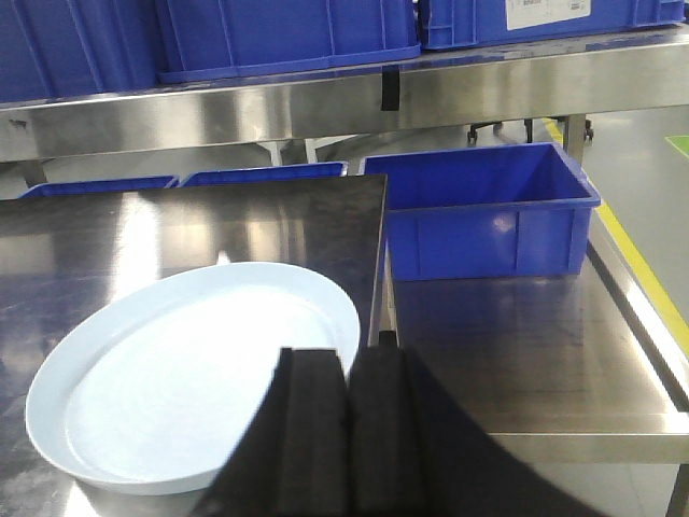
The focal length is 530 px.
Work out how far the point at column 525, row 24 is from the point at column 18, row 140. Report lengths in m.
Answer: Roughly 0.607 m.
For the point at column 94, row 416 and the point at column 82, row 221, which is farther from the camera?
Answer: The point at column 82, row 221.
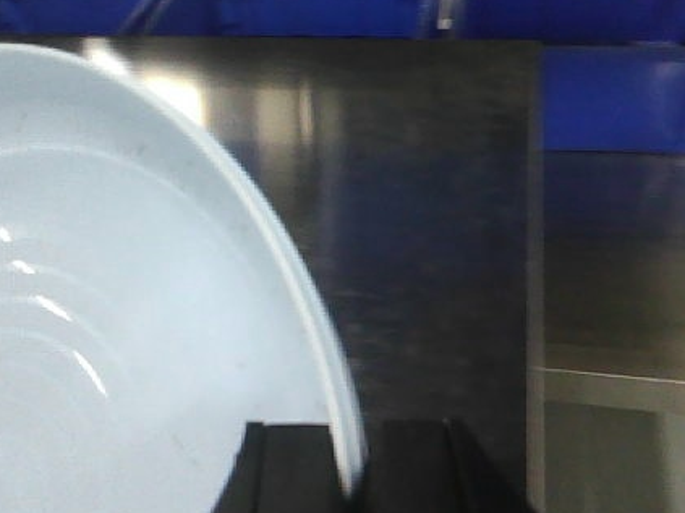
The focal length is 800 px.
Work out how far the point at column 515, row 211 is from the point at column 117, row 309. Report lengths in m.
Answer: Roughly 0.305 m.
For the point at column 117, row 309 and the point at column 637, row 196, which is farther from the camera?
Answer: The point at column 637, row 196.
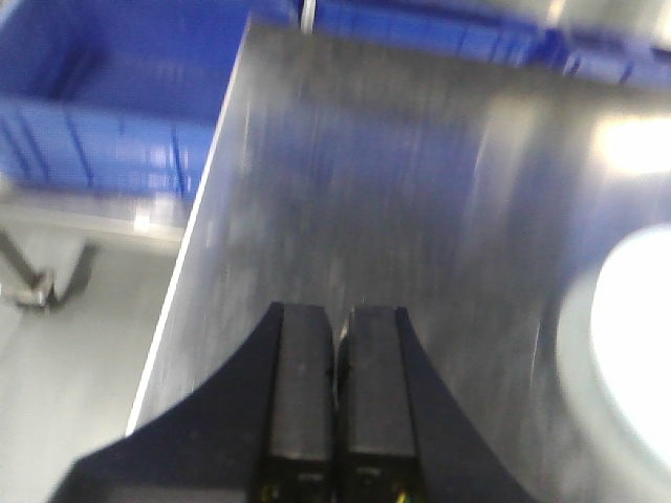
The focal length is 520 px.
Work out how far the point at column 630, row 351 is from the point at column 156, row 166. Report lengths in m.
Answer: Roughly 0.667 m.
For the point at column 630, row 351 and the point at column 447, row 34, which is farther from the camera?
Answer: The point at column 447, row 34.
